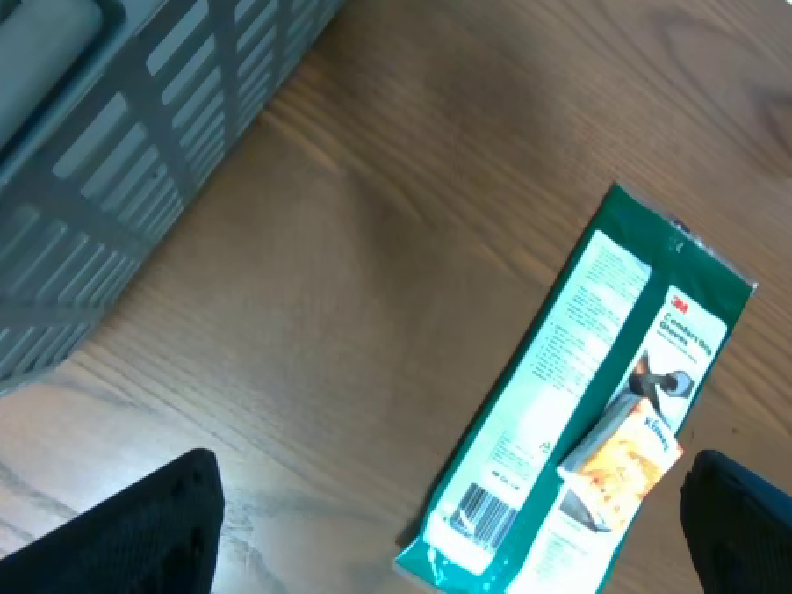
The barcode: lateral and vertical shift needed to align the TCP? In millimeters, please. Return JSON. Count right and up as positive.

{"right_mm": 18, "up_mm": -221}

left shift needed to align gripper with the package @ column 624, row 340? Return JSON.

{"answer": false}

Still short of the package @ column 624, row 340 after the jaws advance 600 millimetres straight ahead? Return JSON.

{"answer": false}

In the direction the gripper is pointing, how far off is the barcode? In millimeters, please. Return JSON.

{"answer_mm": 187}

